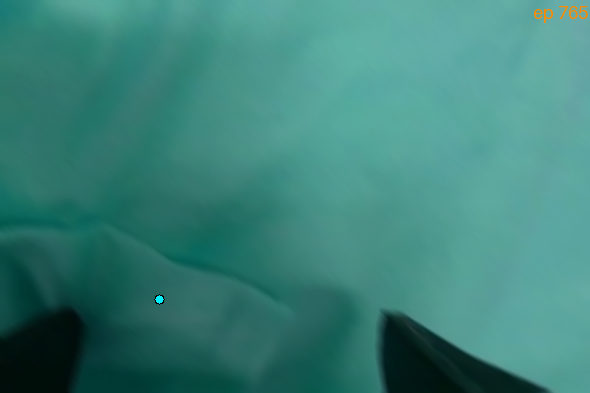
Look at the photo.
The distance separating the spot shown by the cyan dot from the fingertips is two centimetres.
